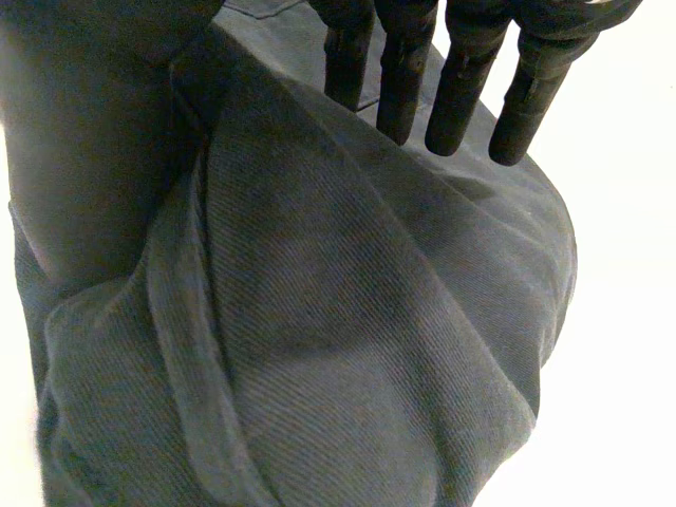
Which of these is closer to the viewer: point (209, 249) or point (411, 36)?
point (209, 249)
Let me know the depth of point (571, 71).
60.6 cm
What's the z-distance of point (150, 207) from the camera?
8.3 cm
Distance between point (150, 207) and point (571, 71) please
69.7 cm
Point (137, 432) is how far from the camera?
6.9 cm
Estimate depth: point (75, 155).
7.2 cm
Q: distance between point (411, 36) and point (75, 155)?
9.1 cm
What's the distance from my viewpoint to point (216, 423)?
6.9 cm
